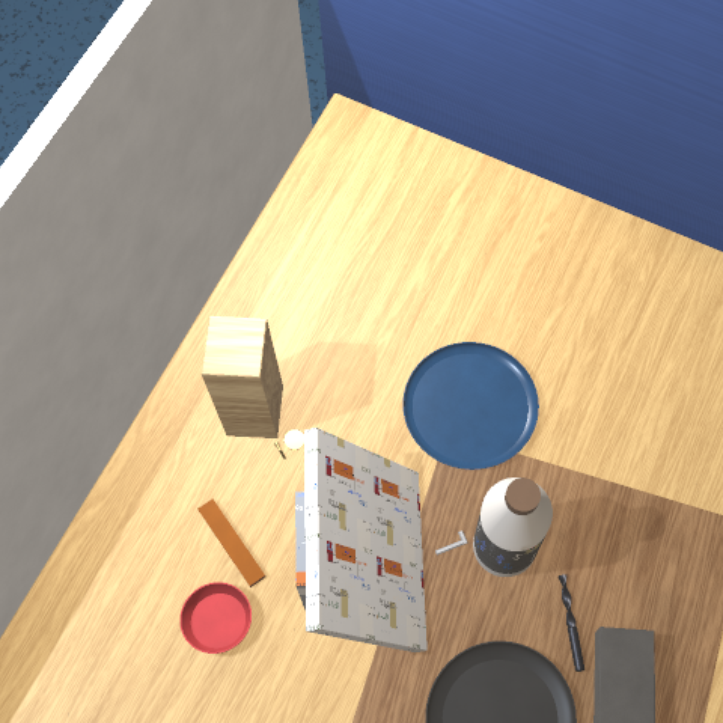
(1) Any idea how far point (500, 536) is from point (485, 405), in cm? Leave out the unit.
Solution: 21.4
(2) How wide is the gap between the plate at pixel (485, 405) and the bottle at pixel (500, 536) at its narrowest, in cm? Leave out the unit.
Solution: 4.7
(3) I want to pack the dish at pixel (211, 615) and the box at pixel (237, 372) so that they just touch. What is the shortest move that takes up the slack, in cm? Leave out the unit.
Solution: 15.4
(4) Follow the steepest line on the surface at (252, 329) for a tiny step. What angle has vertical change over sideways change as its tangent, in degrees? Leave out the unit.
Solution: 0
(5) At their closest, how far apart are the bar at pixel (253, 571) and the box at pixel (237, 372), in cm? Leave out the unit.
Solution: 6.9
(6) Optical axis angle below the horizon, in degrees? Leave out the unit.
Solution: 67
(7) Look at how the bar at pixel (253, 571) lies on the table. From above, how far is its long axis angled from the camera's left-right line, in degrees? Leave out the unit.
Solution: 55
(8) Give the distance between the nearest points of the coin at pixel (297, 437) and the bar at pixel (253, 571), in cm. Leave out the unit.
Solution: 9.0
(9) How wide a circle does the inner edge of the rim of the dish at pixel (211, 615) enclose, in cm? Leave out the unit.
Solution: 6.4
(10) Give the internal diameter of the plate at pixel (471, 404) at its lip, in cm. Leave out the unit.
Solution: 14.0
